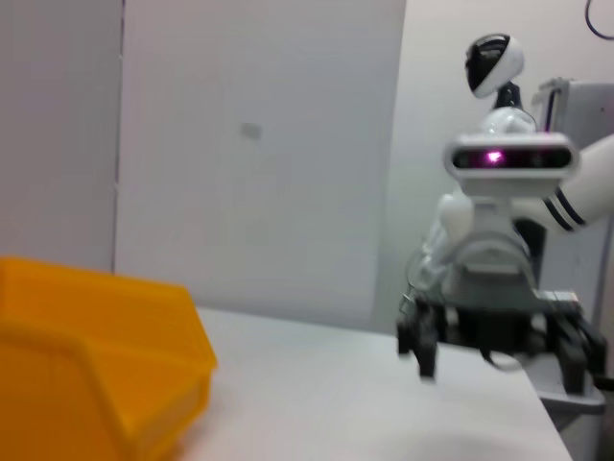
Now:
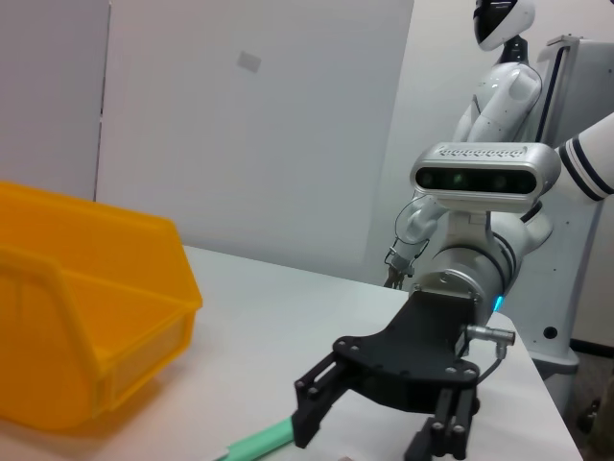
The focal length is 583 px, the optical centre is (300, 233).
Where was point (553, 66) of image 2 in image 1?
[546, 109]
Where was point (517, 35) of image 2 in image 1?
[509, 81]
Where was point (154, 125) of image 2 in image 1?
[166, 195]
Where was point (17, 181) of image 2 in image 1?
[40, 257]
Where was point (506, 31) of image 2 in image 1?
[497, 78]
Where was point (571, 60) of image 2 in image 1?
[563, 101]
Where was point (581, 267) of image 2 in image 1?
[595, 303]
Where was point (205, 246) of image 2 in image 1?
[219, 307]
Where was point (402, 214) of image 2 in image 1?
[412, 262]
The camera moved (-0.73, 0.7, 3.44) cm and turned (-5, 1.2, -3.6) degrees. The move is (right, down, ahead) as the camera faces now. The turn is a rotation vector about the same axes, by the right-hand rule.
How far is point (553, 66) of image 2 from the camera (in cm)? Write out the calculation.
In image 1: (546, 109)
Lens distortion: small
Corrected for the turn = (546, 109) rotated by (5, -1.2, 3.6) degrees = (546, 72)
Parallax in x = 546 - 553 = -7 px, too small to triangulate
Depth by eye ≈ 194.8 cm
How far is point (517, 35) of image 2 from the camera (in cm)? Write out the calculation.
In image 1: (509, 81)
Lens distortion: small
Corrected for the turn = (509, 81) rotated by (5, -1.2, 3.6) degrees = (511, 40)
Parallax in x = 511 - 517 = -6 px, too small to triangulate
Depth by eye ≈ 200.1 cm
